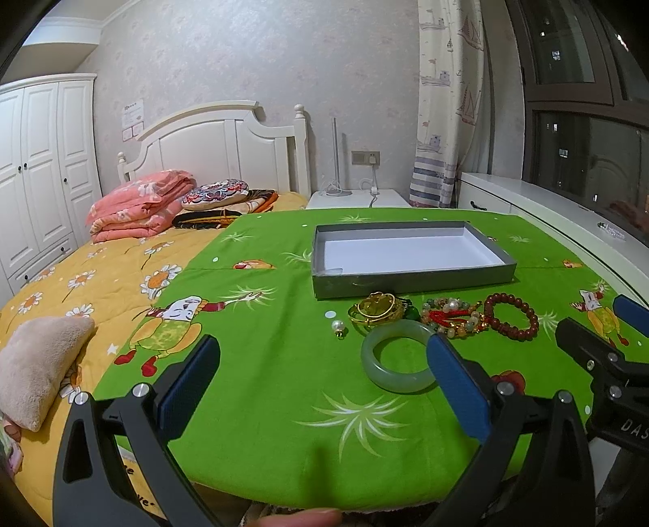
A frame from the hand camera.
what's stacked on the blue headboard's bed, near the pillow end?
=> The headboard is white, with folded bedding near it
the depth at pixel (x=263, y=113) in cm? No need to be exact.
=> 131 cm.
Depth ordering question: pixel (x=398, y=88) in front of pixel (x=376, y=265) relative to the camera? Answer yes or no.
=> No.
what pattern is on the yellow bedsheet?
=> It has white daisy-like flowers printed on it.
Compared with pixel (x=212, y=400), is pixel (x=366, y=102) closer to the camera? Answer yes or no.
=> No.
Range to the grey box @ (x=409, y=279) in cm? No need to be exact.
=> 29 cm.
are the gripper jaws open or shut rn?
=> Open
